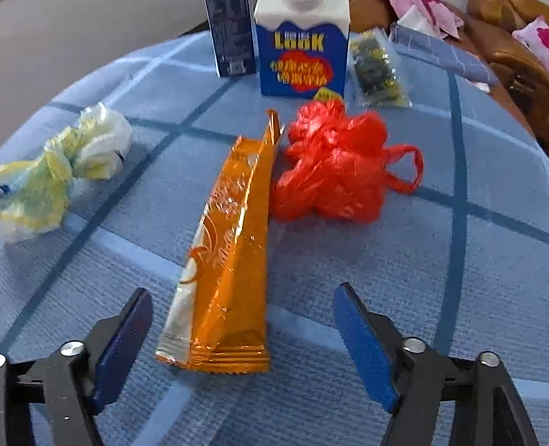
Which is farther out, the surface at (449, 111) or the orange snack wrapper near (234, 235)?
surface at (449, 111)
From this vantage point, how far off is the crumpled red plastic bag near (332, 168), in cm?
13.1
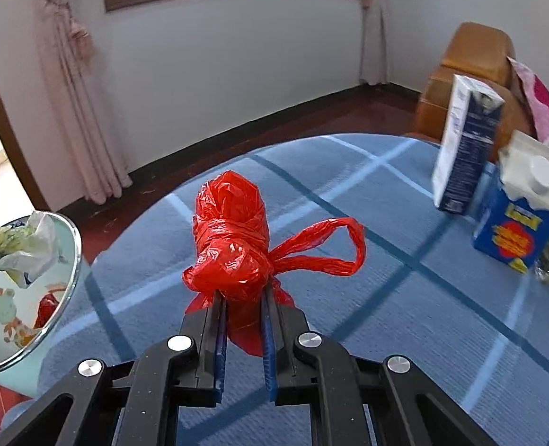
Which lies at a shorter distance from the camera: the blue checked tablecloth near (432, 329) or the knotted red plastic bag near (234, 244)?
knotted red plastic bag
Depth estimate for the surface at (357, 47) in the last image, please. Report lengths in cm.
196.1
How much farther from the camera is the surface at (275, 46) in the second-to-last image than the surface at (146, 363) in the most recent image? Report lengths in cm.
13.6
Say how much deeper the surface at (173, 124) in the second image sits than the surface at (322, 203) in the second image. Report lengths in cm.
101.3
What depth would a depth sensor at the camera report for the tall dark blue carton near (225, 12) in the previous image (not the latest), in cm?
20.5
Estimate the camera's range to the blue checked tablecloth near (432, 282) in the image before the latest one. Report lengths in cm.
13.7
